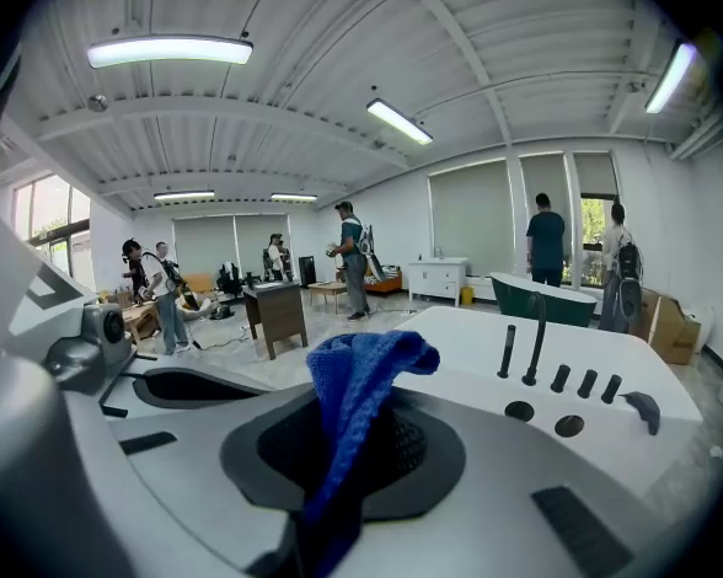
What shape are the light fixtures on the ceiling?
They are long, narrow rectangles.
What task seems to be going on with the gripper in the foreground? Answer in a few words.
Holding a blue cloth, perhaps for wiping
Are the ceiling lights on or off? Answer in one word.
On
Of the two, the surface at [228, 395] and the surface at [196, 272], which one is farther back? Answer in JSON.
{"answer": "surface at [196, 272]"}
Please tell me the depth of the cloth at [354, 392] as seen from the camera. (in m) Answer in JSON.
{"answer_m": 0.07}
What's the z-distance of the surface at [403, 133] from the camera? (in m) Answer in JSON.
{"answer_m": 2.48}
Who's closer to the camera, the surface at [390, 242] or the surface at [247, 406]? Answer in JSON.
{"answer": "surface at [247, 406]"}
